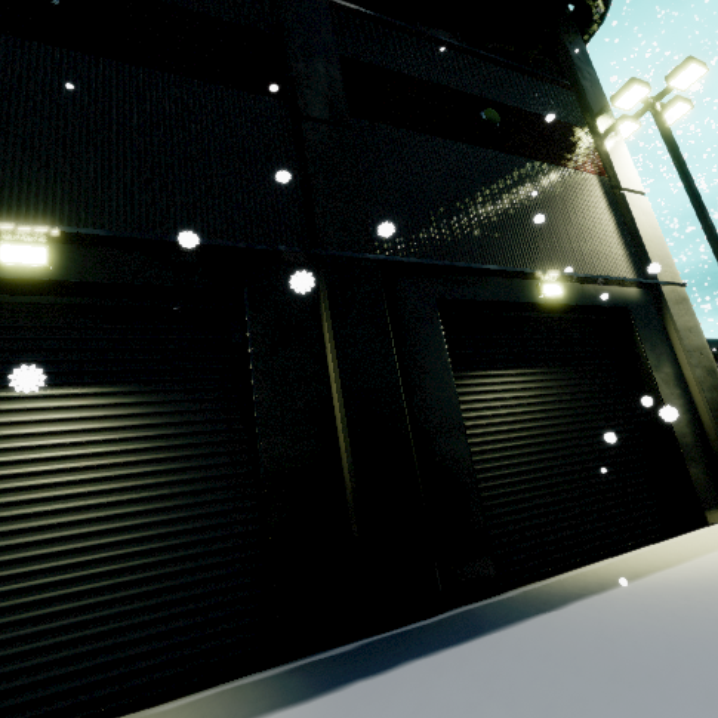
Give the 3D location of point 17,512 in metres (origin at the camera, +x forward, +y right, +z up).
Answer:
(4.94, -3.41, -1.53)

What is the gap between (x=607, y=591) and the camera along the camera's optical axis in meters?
5.39

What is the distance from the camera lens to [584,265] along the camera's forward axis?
9.63 meters

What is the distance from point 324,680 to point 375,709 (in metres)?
0.97

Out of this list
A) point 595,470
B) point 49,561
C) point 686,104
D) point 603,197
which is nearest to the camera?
point 49,561

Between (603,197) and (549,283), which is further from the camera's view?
(603,197)

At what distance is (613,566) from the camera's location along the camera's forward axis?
261 inches

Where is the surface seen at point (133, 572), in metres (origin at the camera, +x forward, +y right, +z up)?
(5.17, -2.35, -2.23)

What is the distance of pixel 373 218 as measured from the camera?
771cm

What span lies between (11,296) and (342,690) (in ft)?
17.9

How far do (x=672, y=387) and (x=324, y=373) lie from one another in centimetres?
755

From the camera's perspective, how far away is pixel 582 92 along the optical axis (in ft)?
38.7

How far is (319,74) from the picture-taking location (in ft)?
26.3

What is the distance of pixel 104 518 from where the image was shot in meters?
5.22

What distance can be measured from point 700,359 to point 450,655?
29.5 ft

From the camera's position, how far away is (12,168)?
224 inches

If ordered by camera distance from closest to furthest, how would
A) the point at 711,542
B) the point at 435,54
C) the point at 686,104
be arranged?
1. the point at 711,542
2. the point at 435,54
3. the point at 686,104

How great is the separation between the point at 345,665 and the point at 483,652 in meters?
1.29

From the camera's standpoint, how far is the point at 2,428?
5120 millimetres

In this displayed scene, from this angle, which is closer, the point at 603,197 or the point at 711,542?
the point at 711,542

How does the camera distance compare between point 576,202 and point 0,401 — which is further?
point 576,202

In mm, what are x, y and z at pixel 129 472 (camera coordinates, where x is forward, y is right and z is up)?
(5448, -2548, -1257)

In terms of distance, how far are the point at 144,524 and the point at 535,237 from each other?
8.26 m
